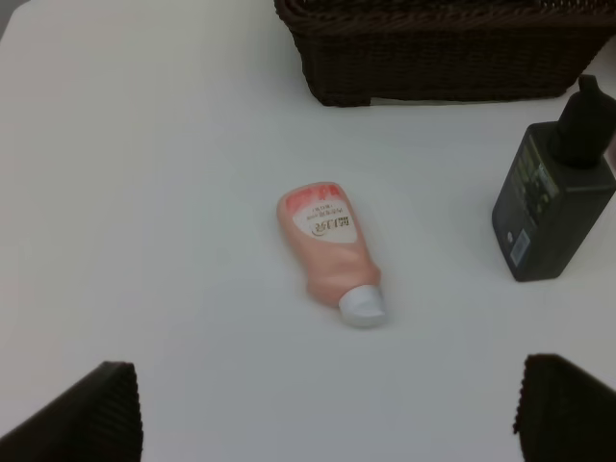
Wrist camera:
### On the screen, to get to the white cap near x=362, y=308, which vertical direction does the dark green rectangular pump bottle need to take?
Down

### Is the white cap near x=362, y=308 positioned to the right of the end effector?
Yes

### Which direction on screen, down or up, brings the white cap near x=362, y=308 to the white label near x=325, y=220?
Up

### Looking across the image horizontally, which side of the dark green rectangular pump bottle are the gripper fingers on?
Left

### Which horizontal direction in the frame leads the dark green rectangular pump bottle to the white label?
Left

